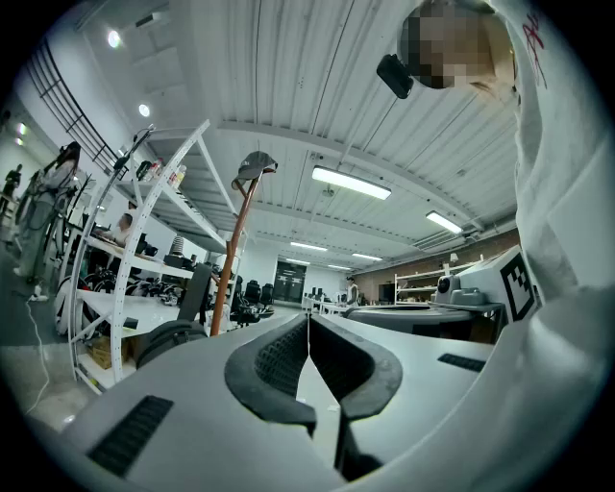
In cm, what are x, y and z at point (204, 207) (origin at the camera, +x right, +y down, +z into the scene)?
(-134.0, -49.7, 163.8)

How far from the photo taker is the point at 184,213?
2.720ft

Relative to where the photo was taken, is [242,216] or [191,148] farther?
[191,148]

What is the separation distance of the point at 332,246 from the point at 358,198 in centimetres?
241.7

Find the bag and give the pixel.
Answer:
[173, 336]

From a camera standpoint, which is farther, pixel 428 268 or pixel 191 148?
pixel 428 268

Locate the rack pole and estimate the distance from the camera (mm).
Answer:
(228, 264), 523 mm

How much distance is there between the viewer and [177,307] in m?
1.05

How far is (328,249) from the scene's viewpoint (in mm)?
4768

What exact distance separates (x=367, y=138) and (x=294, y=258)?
4.05 meters

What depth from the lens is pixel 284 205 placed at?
129.57 inches

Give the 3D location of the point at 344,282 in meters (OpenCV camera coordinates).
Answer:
(1.385, 1.400, 5.137)

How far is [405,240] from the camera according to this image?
12.773ft

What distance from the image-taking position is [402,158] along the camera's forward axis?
1.65m

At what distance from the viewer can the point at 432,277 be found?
12.018 feet

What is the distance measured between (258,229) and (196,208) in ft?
9.91

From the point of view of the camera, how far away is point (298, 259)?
4960 mm

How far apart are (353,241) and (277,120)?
152.84 inches

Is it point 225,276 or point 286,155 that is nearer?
point 225,276
